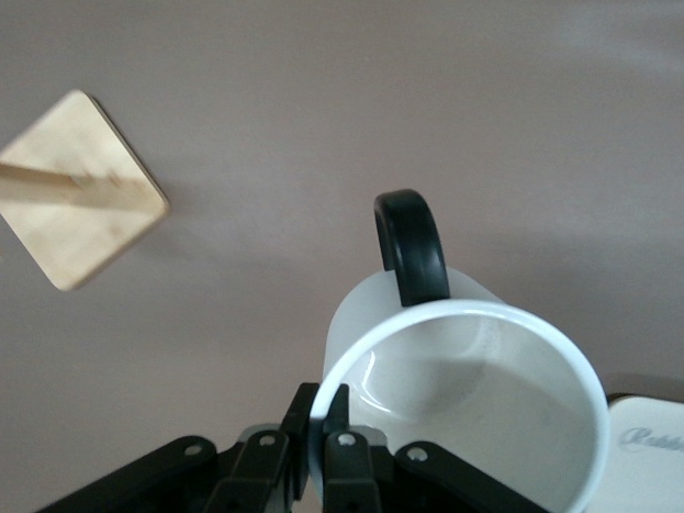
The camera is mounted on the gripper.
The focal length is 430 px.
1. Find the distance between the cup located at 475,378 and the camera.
The camera sees the cup located at 475,378 at a depth of 0.209 metres.
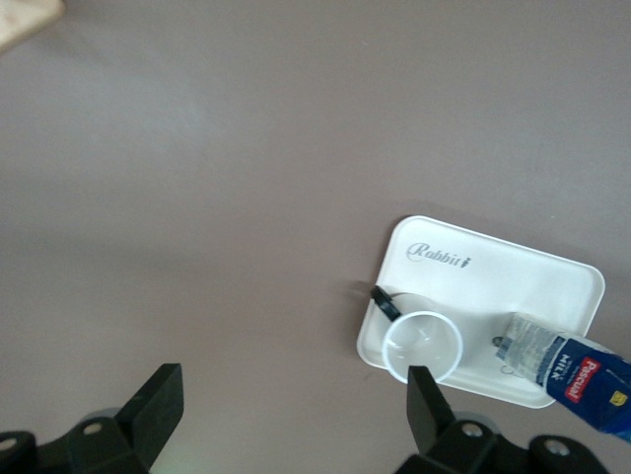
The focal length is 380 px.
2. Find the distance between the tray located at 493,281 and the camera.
The camera sees the tray located at 493,281 at a depth of 0.531 metres.
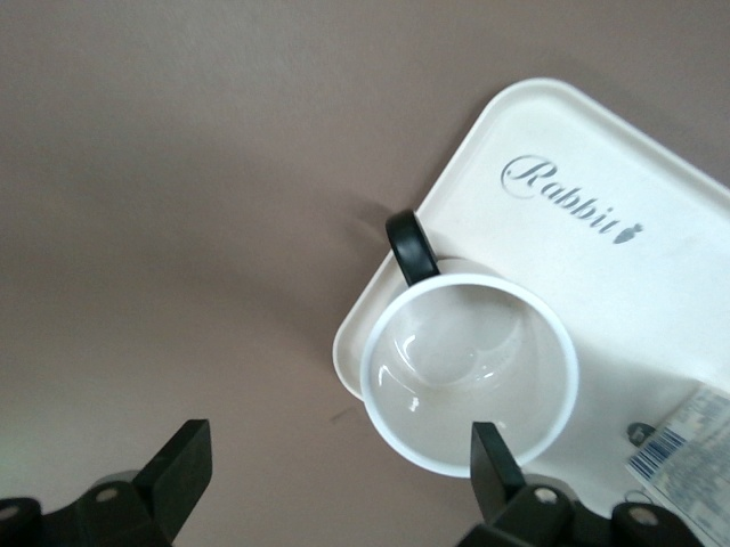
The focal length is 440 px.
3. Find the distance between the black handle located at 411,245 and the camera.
The camera sees the black handle located at 411,245 at a depth of 0.203 metres.
